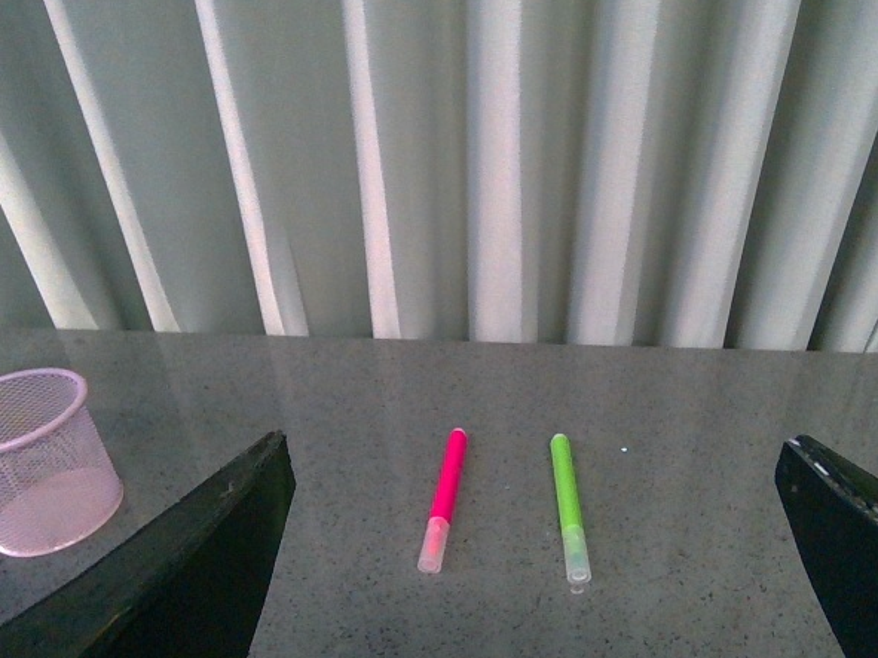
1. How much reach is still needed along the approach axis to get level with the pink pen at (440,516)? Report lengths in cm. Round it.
Roughly 22 cm ahead of the tips.
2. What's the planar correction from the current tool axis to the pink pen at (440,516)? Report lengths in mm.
Go 34 mm to the left and 261 mm down.
